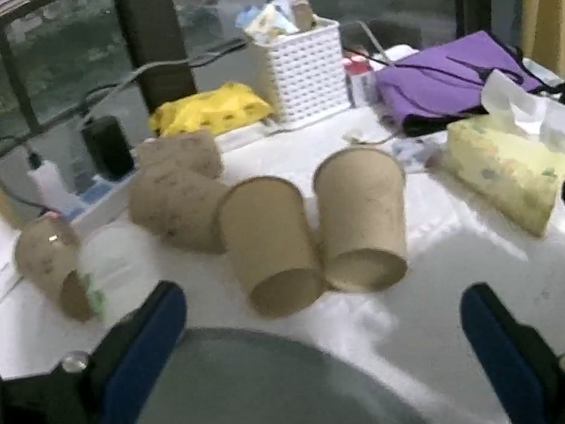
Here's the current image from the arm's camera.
Prompt: To push the brown cup at 173,202 off the farther of the photo's left and right edges, which side of it do I poke, right or left?
Response: left

Prompt: Cutting the print down the middle and keeping only the right piece, would you still have most of the brown cup at 173,202?
Response: no

